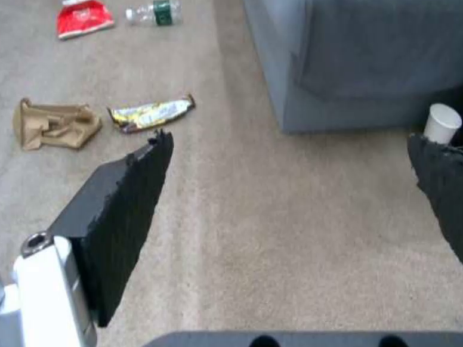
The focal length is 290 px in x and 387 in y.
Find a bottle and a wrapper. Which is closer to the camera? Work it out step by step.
Bottle: at (155, 12), depth ≈ 99.3 cm
Wrapper: at (151, 113), depth ≈ 71.6 cm
Comparison: 71.6 < 99.3
Answer: wrapper
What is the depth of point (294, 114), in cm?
69.3
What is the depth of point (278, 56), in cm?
67.5
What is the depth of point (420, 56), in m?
0.606
